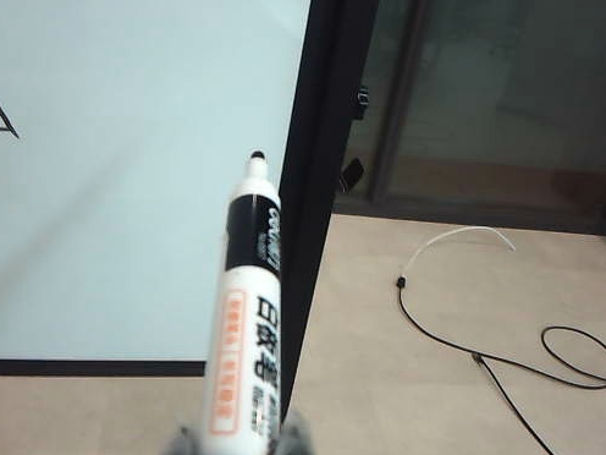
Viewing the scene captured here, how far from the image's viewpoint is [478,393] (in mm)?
1491

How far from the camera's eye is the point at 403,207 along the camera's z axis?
2.341 m

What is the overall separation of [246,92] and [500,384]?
4.631ft

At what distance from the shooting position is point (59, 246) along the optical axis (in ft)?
1.266

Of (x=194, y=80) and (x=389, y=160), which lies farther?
(x=389, y=160)

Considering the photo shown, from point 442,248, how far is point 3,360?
75.04 inches

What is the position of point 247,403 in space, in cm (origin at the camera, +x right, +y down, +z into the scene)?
(-0.9, 3.0, 9.5)

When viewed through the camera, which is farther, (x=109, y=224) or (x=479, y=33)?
(x=479, y=33)

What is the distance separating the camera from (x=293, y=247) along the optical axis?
1.282 feet

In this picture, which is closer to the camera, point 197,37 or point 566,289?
point 197,37

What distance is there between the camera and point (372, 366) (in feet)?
4.933

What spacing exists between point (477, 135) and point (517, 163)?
23.9cm

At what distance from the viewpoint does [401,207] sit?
234.0cm

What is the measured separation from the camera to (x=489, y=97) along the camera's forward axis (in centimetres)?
218.3

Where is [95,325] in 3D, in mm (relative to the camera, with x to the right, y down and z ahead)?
(-160, 76, 427)

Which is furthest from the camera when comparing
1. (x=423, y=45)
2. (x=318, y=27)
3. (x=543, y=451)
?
(x=423, y=45)

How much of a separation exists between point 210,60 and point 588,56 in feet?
7.328

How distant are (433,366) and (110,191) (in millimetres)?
1343

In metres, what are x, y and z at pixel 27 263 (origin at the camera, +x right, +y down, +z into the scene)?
(-0.195, 0.025, 0.389)

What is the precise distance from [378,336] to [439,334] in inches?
7.83

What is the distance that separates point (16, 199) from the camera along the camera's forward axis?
363 mm

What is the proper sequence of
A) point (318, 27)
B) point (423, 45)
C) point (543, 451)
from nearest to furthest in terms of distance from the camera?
point (318, 27) → point (543, 451) → point (423, 45)

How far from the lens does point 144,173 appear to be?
0.366 meters
